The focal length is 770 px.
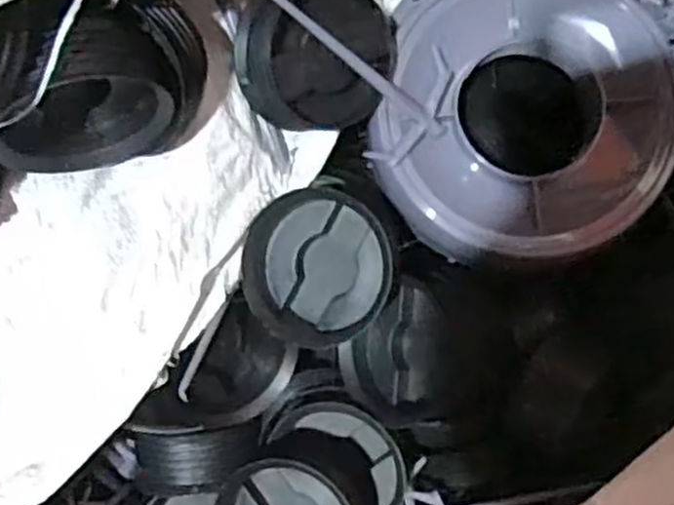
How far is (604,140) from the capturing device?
38.9 centimetres

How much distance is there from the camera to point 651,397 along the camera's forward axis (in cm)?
43.6

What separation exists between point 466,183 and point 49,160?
0.202 m

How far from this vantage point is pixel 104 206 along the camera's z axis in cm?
35.9

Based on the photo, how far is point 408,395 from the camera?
16.20 inches

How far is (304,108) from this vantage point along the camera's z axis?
376mm

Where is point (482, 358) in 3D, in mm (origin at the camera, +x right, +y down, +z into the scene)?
(77, 57, 416)

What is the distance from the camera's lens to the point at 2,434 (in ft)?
1.194

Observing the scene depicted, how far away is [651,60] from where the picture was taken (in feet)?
1.246

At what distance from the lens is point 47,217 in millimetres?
348

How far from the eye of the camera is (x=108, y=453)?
1.467ft

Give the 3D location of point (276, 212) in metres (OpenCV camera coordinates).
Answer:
(-0.030, -0.019, 0.374)

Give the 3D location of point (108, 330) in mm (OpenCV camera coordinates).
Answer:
(-103, 35, 343)

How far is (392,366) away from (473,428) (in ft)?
0.185
